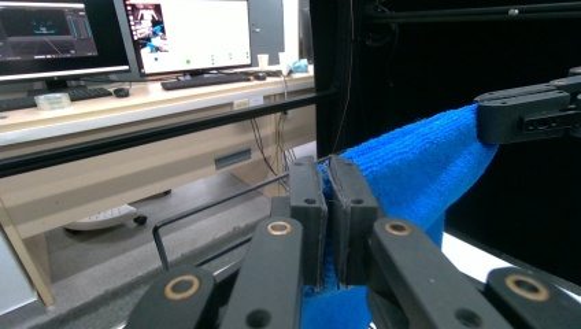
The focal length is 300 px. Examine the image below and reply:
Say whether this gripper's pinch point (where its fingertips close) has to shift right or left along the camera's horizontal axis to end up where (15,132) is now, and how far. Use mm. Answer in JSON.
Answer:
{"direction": "left", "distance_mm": 882}

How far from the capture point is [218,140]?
4.826 feet

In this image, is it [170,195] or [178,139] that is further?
[170,195]

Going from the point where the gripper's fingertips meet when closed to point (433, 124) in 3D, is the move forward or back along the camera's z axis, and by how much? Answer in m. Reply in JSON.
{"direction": "forward", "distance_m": 0.057}

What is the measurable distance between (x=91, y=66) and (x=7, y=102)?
357 mm

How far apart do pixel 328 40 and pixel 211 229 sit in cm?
111.9

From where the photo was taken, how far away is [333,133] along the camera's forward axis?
4.858 ft

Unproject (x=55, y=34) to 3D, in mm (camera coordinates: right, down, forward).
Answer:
(-998, -550, 1250)

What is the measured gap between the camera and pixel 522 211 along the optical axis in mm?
1158

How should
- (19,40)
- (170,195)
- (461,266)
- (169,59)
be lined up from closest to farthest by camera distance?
(461,266), (19,40), (169,59), (170,195)

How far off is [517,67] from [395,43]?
491 millimetres

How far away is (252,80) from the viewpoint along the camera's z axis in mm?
1595

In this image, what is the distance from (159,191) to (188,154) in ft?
0.697

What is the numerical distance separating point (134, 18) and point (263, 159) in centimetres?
96.1

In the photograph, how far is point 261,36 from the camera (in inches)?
206.45

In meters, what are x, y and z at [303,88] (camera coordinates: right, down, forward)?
(0.070, -0.428, 1.668)

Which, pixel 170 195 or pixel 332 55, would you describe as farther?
pixel 170 195

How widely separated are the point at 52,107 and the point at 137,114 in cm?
28.8

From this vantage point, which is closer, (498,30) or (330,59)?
(498,30)

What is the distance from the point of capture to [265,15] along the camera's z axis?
5183 millimetres

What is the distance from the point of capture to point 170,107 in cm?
122.5

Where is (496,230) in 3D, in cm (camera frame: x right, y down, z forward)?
(88.2, 28.4, 126.5)

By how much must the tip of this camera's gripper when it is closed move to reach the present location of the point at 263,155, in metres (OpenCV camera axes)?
(-0.161, -0.059, 1.546)

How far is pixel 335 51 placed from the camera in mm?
1347

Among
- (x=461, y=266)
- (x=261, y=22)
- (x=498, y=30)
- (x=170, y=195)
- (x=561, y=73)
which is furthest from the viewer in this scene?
(x=261, y=22)

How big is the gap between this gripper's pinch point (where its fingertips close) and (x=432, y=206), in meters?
0.084

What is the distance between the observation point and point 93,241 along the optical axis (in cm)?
155.1
